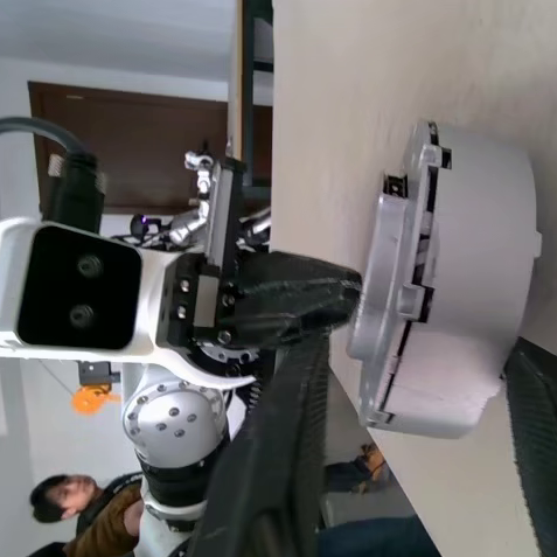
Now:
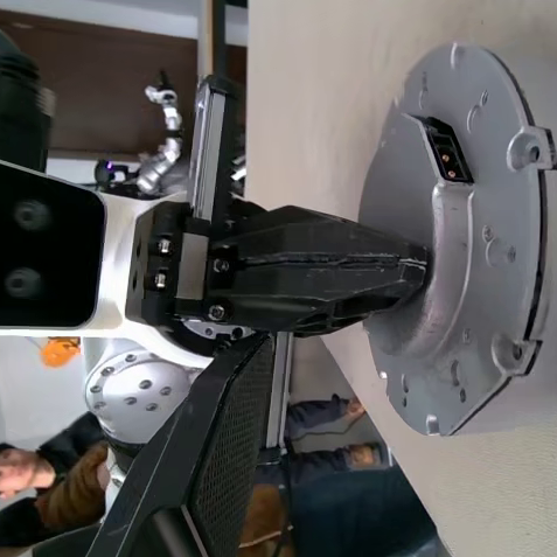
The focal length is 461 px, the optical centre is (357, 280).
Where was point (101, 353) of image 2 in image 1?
[136, 384]
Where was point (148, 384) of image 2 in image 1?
[176, 412]
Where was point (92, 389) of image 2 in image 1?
[130, 416]
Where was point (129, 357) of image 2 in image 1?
[160, 387]
